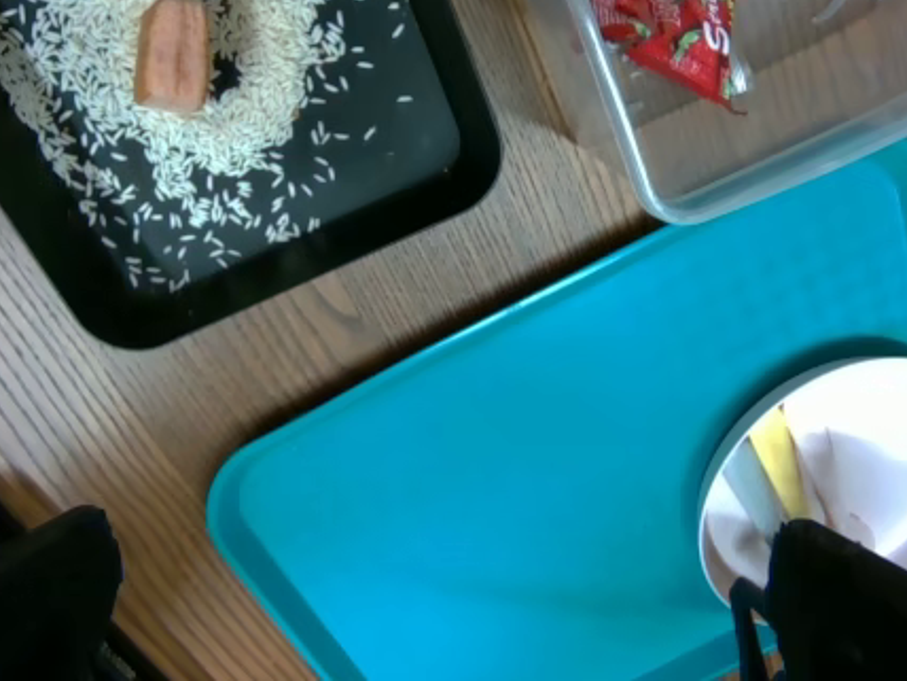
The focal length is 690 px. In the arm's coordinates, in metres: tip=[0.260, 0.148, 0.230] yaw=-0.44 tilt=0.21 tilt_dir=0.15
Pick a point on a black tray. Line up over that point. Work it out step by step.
Black tray: pixel (388, 200)
Spot straight below the gripper: (355, 203)
Gap right in the picture ≈ 0.015 m
Gap up in the picture ≈ 0.001 m
Picture right, in the arm's axes = (cos(yaw), sin(yaw)) = (cos(-0.44), sin(-0.44)) = (0.905, -0.426)
Picture up, in the arm's axes = (-sin(yaw), cos(yaw)) = (0.426, 0.905)
Move = gap right * picture right + gap up * picture up = 0.015 * (0.905, -0.426) + 0.001 * (0.426, 0.905) = (0.014, -0.005) m
Target = tip + move = (0.260, 0.148) + (0.014, -0.005) = (0.274, 0.143) m
Distance to move = sqrt(0.014^2 + (-0.005)^2) = 0.015 m
Lined up before the move (within 0.02 m)? 0.015 < 0.02, so yes
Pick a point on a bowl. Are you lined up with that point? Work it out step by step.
Bowl: pixel (888, 416)
Spot straight below the gripper: (355, 203)
Gap right in the picture ≈ 0.306 m
Gap up in the picture ≈ -0.130 m
Picture right, in the arm's axes = (cos(yaw), sin(yaw)) = (cos(-0.44), sin(-0.44)) = (0.905, -0.426)
Picture up, in the arm's axes = (-sin(yaw), cos(yaw)) = (0.426, 0.905)
Move = gap right * picture right + gap up * picture up = 0.306 * (0.905, -0.426) + (-0.130) * (0.426, 0.905) = (0.222, -0.248) m
Target = tip + move = (0.260, 0.148) + (0.222, -0.248) = (0.482, -0.100) m
Distance to move = sqrt(0.222^2 + (-0.248)^2) = 0.333 m
Lined up (within 0.02 m)? 0.333 >= 0.02, so no
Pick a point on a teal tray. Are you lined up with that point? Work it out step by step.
Teal tray: pixel (454, 522)
Spot straight below the gripper: (355, 203)
Gap right in the picture ≈ 0.050 m
Gap up in the picture ≈ -0.181 m
Picture right, in the arm's axes = (cos(yaw), sin(yaw)) = (cos(-0.44), sin(-0.44)) = (0.905, -0.426)
Picture up, in the arm's axes = (-sin(yaw), cos(yaw)) = (0.426, 0.905)
Move = gap right * picture right + gap up * picture up = 0.050 * (0.905, -0.426) + (-0.181) * (0.426, 0.905) = (-0.032, -0.185) m
Target = tip + move = (0.260, 0.148) + (-0.032, -0.185) = (0.228, -0.037) m
Distance to move = sqrt((-0.032)^2 + (-0.185)^2) = 0.188 m
Lined up (within 0.02 m)? 0.188 >= 0.02, so no
